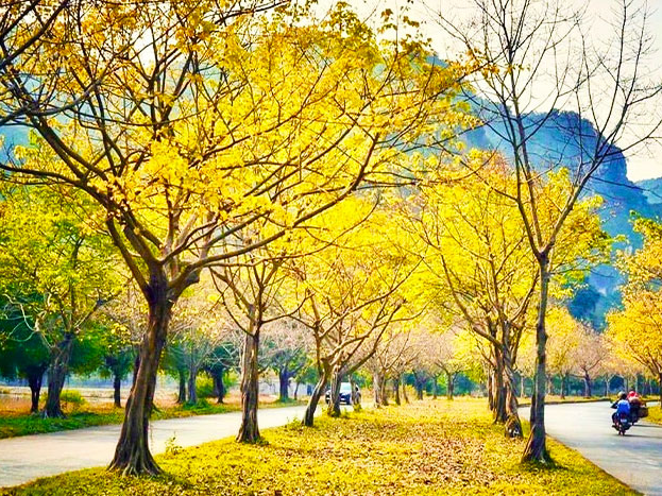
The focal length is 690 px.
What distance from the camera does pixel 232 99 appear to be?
35.7 ft

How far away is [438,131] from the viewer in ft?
42.4

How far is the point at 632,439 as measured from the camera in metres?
22.1

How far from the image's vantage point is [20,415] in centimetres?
2520

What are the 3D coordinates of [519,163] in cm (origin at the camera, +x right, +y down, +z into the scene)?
(403, -182, 1469)

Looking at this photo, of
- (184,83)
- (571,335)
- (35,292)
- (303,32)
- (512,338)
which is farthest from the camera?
(571,335)

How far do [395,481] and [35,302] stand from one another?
58.2 feet

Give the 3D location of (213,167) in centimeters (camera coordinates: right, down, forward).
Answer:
(-159, -109, 933)

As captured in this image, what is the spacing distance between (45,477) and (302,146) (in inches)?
258

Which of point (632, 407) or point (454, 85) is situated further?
point (632, 407)

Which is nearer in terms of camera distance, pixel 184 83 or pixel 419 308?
pixel 184 83

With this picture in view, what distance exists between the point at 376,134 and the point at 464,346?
77.2 feet

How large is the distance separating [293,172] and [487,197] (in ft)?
33.0

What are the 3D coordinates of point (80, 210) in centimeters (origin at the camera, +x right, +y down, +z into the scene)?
(-839, -124, 2317)

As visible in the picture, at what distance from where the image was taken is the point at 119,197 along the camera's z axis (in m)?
9.53

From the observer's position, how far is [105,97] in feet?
38.8

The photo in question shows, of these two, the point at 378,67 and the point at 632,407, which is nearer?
the point at 378,67

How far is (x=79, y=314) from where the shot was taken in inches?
1020

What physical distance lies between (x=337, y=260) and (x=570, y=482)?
12.8 m

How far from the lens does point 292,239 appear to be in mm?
14319

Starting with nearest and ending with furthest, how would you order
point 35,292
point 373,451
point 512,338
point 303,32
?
point 303,32
point 373,451
point 512,338
point 35,292

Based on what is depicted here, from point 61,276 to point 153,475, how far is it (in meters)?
12.8

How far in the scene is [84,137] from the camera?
14.6 meters
